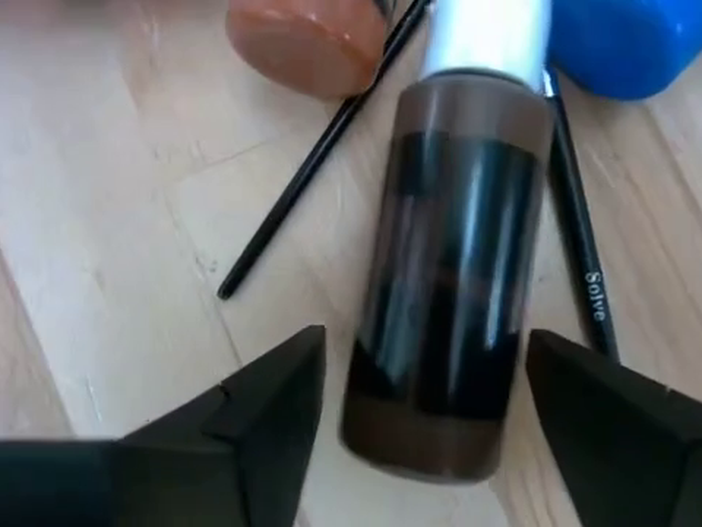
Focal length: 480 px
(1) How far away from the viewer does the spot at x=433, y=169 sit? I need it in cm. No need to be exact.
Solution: 9 centimetres
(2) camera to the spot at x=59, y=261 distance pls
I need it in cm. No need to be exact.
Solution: 12 centimetres
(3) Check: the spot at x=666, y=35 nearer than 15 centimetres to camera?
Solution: Yep
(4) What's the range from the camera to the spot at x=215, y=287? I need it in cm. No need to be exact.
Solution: 12 centimetres
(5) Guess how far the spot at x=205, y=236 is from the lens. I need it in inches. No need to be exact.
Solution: 5 inches
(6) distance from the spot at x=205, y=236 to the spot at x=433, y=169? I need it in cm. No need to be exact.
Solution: 6 centimetres
